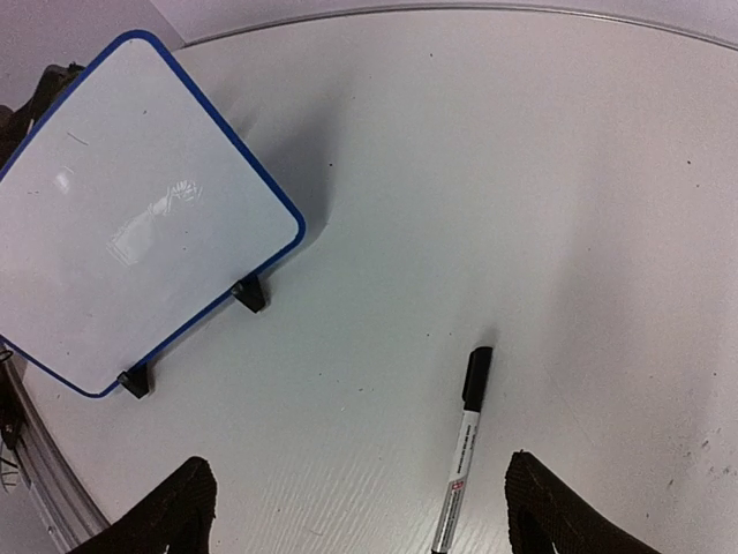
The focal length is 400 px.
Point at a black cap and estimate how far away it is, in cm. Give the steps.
Position in the image: (480, 358)
Edge pixels: (470, 410), (483, 346)
Span in the image = sqrt((483 - 470)^2 + (410 - 346)^2) = 65 px
Real span: about 4.1 cm
Depth = focal length * real span / span in the image = 400 * 4.1 / 65 = 25.2 cm
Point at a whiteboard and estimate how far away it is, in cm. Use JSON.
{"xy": [140, 208], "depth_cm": 25.3}
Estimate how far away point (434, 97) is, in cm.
35.5
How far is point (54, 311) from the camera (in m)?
0.270
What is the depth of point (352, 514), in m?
0.239
